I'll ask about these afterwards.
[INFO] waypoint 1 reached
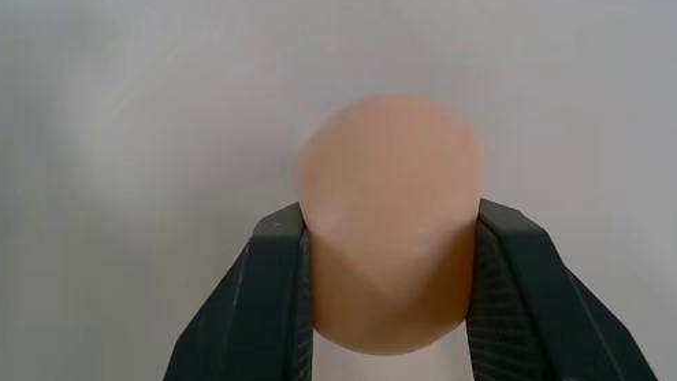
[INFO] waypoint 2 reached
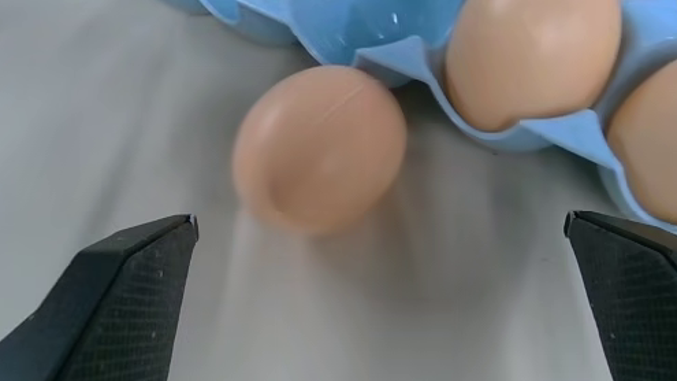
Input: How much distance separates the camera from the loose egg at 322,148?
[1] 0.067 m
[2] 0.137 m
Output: 2
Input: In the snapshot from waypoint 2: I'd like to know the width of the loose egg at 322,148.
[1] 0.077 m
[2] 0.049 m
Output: 2
